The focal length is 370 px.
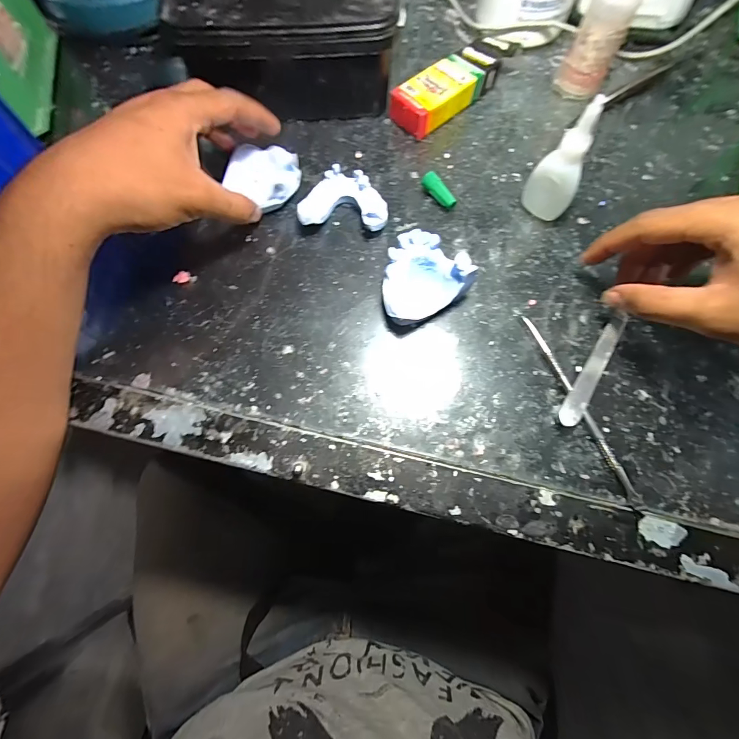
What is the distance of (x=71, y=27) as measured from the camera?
374 mm

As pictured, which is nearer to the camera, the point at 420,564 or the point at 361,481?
the point at 361,481

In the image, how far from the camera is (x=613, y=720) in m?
0.770

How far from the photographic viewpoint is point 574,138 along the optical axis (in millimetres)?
244

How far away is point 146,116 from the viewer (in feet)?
0.690

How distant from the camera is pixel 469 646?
0.470 m

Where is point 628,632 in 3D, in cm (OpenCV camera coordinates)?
(54.3, 55.0, 77.7)

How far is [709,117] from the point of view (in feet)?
1.109

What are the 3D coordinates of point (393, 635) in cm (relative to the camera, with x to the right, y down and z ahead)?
(3.3, 36.3, 50.5)

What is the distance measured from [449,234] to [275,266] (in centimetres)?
13.9

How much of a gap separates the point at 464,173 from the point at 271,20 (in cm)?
18.7

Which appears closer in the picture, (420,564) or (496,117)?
(496,117)

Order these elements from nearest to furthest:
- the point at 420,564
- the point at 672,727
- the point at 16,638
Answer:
the point at 420,564 → the point at 672,727 → the point at 16,638

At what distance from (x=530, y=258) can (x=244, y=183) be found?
236 millimetres

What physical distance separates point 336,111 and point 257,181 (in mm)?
105

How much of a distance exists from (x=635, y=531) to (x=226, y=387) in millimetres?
274

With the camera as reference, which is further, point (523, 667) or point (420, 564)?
point (420, 564)

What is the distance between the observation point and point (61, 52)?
1.237 feet

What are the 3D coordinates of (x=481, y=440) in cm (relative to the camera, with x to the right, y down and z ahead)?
(7.3, 4.6, 24.1)

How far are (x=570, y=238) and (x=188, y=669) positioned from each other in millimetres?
551

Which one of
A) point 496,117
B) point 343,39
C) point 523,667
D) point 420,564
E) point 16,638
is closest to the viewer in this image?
point 343,39

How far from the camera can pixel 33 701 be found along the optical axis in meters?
0.774

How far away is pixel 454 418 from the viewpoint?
0.246 m
